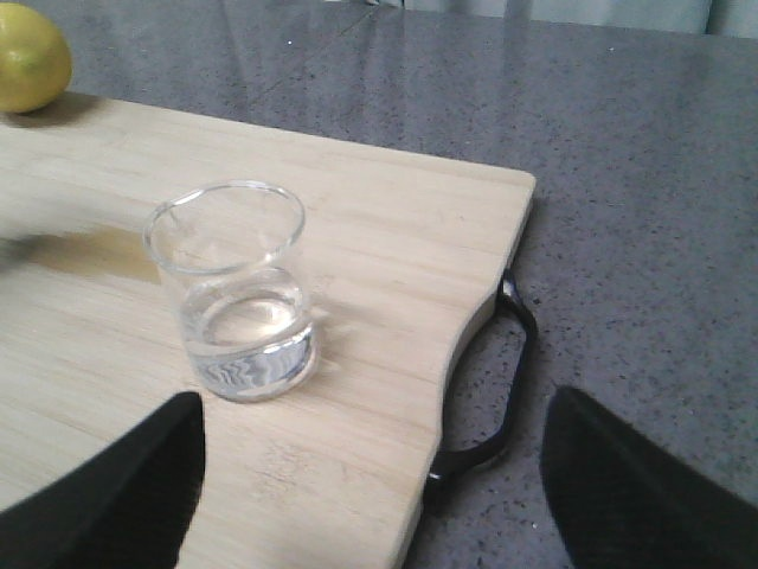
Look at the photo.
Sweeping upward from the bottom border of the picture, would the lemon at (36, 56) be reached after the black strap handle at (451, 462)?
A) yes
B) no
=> A) yes
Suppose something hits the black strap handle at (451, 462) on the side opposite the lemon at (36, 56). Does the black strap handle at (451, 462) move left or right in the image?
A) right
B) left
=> B) left
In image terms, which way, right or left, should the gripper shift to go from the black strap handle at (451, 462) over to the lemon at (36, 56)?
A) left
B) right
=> A) left
